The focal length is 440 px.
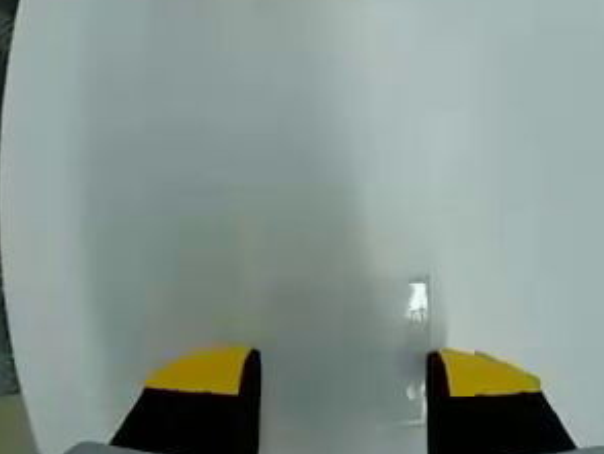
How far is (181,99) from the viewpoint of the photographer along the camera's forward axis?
13.3cm

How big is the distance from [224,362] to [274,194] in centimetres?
5.2

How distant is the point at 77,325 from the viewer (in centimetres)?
13.4

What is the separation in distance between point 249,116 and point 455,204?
6.9cm

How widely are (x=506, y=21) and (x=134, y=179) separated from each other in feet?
0.449

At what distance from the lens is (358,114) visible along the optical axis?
12.9 centimetres

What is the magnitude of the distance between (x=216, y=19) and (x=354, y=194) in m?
0.075

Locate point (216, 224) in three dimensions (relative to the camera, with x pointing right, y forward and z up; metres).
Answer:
(-0.026, 0.131, 0.000)

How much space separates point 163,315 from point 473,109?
0.385ft

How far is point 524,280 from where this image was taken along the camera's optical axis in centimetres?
12.3

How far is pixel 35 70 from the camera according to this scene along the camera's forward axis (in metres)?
0.139

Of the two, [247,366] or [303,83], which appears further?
[303,83]

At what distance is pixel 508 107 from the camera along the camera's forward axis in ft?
0.409

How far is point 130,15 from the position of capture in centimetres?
13.7

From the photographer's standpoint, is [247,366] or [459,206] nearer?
[247,366]

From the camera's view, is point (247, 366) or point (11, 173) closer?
point (247, 366)

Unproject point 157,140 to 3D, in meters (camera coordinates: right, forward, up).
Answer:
(-0.047, 0.134, 0.027)

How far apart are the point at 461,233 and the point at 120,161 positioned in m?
0.111

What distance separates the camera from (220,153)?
0.132 meters

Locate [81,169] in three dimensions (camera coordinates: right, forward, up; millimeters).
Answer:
(-76, 136, 17)

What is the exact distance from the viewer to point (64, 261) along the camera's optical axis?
0.442 feet
